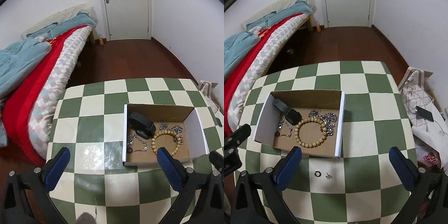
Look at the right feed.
The black watch @ 292,115 has a depth from the camera of 22.0 cm.
The stud earring @ 328,176 has a depth from the camera of 18.4 cm.
Pixel 347,105 has a depth from the camera of 25.7 cm.
